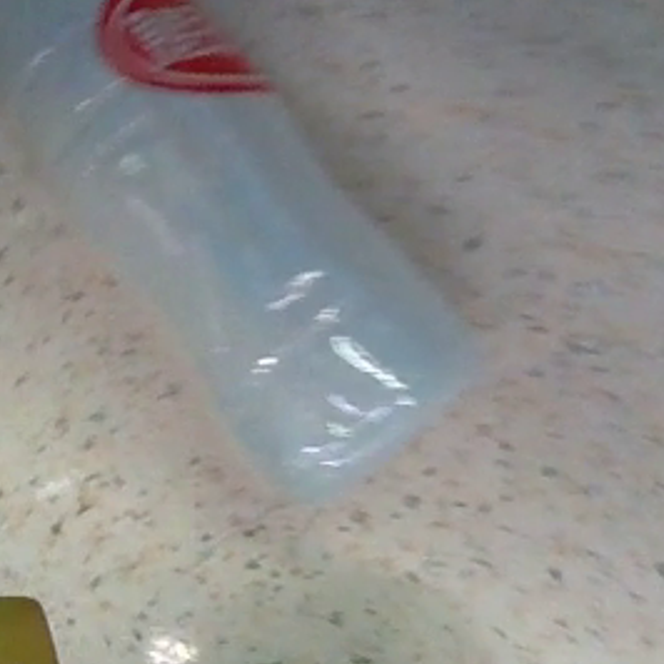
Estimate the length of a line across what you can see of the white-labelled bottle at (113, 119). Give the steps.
Real span ≈ 4.8 cm
Opposite edges: (45, 175), (217, 36)
Span in the image = √((217 - 45)² + (175 - 36)²) = 221 px
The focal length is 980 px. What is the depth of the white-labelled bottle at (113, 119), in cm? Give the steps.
Distance = focal length × real span / span in the image = 980 × 4.8 / 221 = 21.3 cm
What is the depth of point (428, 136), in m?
0.249
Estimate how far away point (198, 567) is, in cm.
25.1
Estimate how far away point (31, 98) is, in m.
0.208
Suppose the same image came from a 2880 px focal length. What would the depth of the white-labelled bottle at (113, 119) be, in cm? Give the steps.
Distance = focal length × real span / span in the image = 2880 × 4.8 / 221 = 62.6 cm
